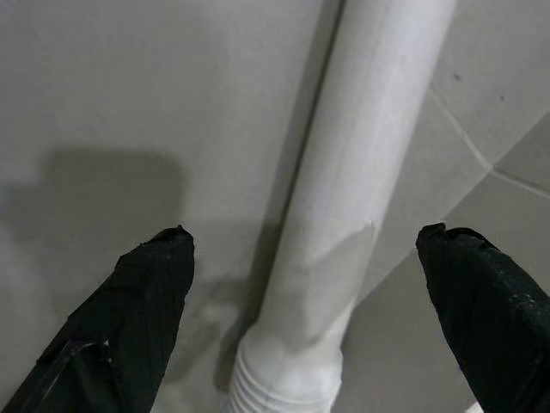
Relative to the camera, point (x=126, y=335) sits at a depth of 2.5 inches.
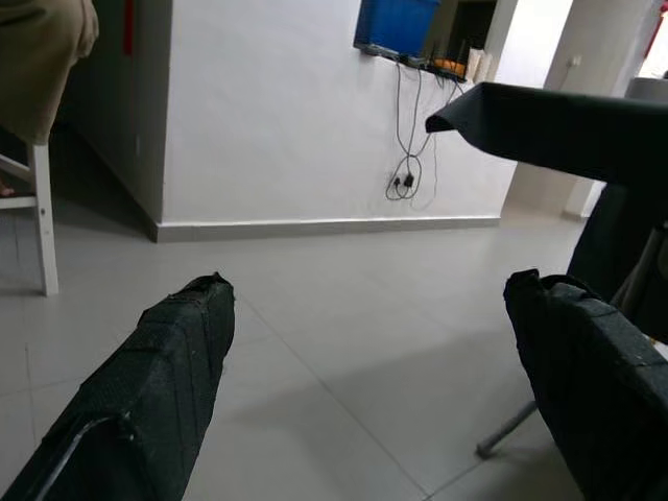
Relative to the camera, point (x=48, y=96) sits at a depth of 35.7 inches.
